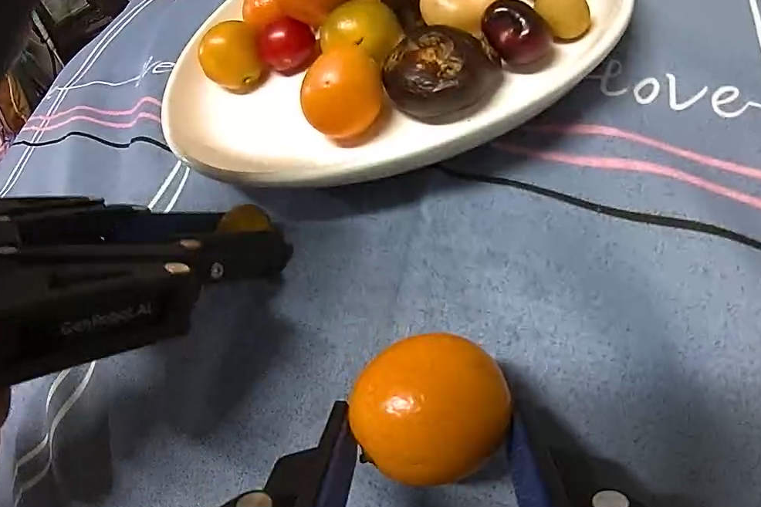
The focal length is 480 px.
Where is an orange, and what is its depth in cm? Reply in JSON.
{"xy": [430, 404], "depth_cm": 10.1}
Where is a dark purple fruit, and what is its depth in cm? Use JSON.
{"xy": [519, 35], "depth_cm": 17.3}
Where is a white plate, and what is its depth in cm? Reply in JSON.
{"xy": [254, 136], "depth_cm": 21.7}
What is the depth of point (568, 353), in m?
0.14
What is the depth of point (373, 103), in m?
0.18
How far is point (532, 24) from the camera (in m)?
0.17
